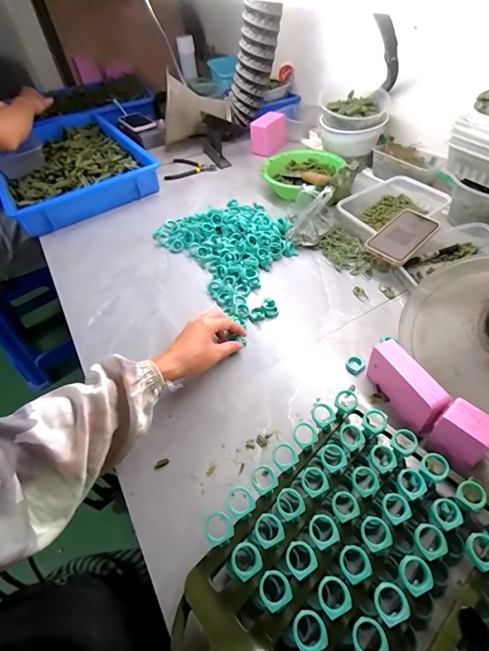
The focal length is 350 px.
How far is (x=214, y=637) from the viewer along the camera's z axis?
12.16 inches

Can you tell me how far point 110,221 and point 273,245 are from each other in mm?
441

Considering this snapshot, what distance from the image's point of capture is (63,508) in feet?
1.173

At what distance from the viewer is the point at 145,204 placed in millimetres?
927

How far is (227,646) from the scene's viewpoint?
302 millimetres

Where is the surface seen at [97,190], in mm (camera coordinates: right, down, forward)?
(-364, -337, 873)

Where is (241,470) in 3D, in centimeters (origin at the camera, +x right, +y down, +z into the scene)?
(-0.3, 18.3, 44.5)

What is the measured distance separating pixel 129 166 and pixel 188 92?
307 mm

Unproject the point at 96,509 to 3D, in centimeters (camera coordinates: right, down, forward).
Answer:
(-45.8, 56.9, 111.1)

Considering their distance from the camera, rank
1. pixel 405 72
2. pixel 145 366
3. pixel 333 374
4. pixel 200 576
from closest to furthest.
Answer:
1. pixel 200 576
2. pixel 145 366
3. pixel 333 374
4. pixel 405 72

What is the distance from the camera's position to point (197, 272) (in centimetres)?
70.7

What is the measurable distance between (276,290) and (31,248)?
88.7 cm

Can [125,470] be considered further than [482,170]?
No

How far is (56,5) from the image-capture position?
135.6cm

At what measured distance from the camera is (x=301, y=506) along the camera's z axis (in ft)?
1.181

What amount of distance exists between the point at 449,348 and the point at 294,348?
0.224 m

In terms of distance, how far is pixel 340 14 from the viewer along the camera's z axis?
3.258 ft

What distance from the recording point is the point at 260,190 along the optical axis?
0.941 metres

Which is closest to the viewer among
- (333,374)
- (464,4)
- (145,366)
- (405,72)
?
(145,366)

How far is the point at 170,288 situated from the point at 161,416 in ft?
0.926

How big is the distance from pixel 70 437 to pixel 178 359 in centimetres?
15.1

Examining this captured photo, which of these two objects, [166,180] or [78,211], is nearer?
[78,211]

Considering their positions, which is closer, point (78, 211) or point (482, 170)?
point (482, 170)
